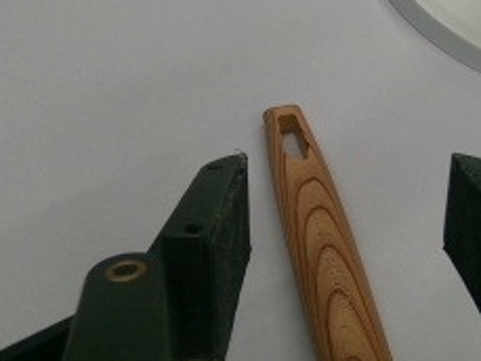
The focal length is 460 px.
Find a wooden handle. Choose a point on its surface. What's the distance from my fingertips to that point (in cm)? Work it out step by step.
Where the fingertips would meet: pixel (339, 194), depth ≈ 11.4 cm
Wooden handle: pixel (332, 284), depth ≈ 14.8 cm
Forward = object depth − fingertip depth = 14.8 − 11.4 = 3.4 cm
Right of the fingertips ≈ 0.1 cm
Down from the fingertips ≈ 3.2 cm
Distance = √(forward² + right² + down²) = √(3.4² + 0.1² + 3.2²) = 4.7 cm
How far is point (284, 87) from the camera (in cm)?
20.3
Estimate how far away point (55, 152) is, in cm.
17.7
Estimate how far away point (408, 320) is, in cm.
15.8
